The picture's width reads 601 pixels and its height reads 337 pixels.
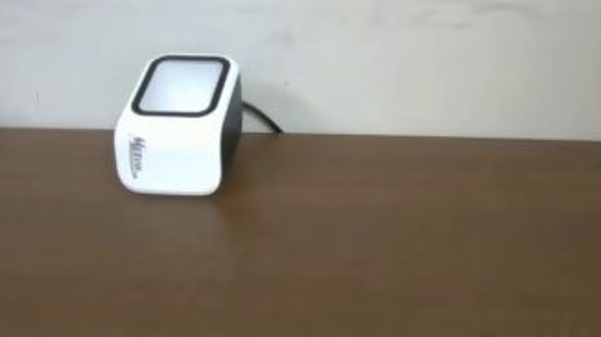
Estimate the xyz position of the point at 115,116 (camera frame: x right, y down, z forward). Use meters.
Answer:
(-0.196, -0.054, 0.662)

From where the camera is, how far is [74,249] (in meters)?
0.45

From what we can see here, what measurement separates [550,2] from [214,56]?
322mm

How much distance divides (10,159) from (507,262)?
1.546ft

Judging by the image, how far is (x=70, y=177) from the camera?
55.9cm

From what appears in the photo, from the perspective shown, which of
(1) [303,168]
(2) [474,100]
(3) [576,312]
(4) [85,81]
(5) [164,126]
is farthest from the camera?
(4) [85,81]

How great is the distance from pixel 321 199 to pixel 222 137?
3.90 inches

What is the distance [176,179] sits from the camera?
0.51 metres

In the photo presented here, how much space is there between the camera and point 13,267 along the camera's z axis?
435mm

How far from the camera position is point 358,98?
0.62 meters

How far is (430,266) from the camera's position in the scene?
417 millimetres

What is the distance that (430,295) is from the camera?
1.266 feet

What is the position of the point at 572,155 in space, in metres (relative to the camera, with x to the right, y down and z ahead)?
(0.273, -0.013, 0.578)

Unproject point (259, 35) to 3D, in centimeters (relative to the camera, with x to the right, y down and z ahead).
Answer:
(-3.9, -13.1, 60.7)

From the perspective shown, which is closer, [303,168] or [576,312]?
[576,312]

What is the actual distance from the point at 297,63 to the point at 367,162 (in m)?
0.13

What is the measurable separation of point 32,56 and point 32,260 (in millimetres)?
284

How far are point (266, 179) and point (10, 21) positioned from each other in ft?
1.03

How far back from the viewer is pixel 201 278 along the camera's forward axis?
0.41 metres

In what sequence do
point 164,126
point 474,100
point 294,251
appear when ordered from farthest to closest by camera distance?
point 474,100
point 164,126
point 294,251

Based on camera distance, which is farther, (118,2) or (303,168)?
(118,2)

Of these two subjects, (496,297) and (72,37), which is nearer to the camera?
(496,297)

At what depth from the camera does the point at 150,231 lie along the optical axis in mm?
472
